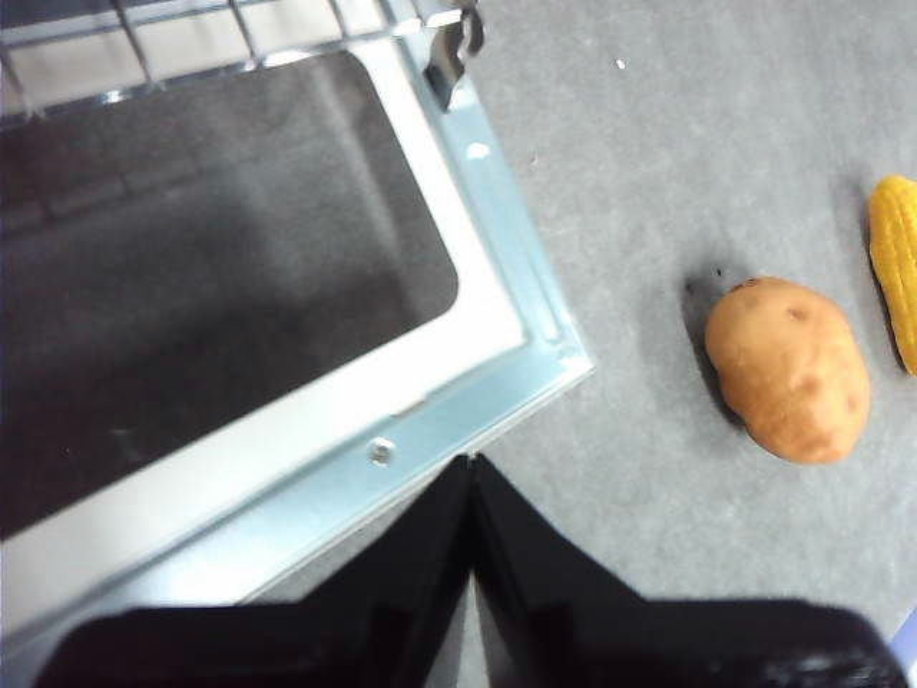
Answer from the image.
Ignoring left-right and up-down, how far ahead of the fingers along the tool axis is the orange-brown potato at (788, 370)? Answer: 16 centimetres
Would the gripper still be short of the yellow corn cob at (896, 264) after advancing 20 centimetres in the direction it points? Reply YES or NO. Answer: YES
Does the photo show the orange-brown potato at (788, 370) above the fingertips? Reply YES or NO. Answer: YES
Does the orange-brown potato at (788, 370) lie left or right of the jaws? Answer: right
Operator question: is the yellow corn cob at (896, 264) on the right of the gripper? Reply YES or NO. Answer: YES
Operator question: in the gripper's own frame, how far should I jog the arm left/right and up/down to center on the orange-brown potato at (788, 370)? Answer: right 14 centimetres, down 4 centimetres
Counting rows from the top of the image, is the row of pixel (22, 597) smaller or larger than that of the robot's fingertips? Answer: larger
